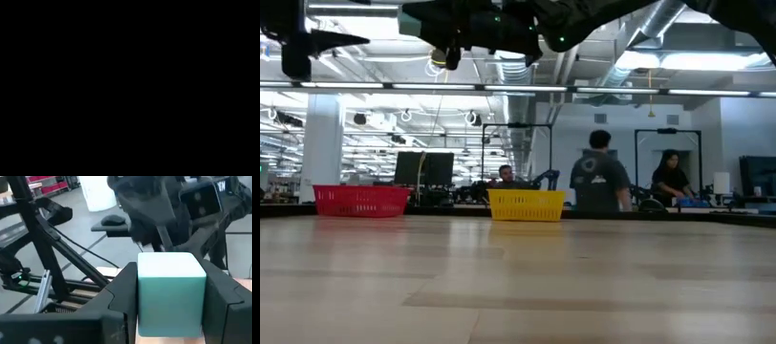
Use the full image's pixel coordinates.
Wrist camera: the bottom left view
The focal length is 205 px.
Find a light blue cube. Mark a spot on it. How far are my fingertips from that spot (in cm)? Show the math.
Where the fingertips would meet: pixel (161, 270), depth ≈ 10.9 cm
Light blue cube: pixel (169, 287), depth ≈ 8.2 cm
Forward = object depth − fingertip depth = 8.2 − 10.9 = -2.7 cm
Right of the fingertips ≈ 0.1 cm
Down from the fingertips ≈ 0.2 cm
Distance = √(forward² + right² + down²) = √((-2.7)² + 0.1² + 0.2²) = 2.7 cm
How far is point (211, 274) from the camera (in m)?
0.085
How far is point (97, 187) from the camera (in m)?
4.170
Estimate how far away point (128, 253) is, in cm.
259.8
